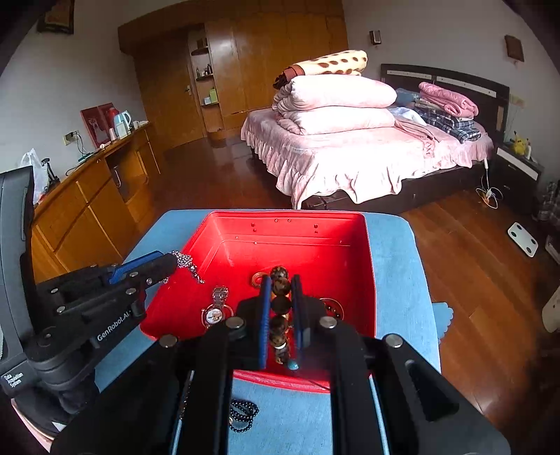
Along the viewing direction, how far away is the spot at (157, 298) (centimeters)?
22.2 cm
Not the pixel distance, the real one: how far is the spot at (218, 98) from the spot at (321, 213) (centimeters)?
318.0 cm
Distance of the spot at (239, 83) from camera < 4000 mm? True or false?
True
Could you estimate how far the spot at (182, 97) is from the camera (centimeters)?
282.9 cm
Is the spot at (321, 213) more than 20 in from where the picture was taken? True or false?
False
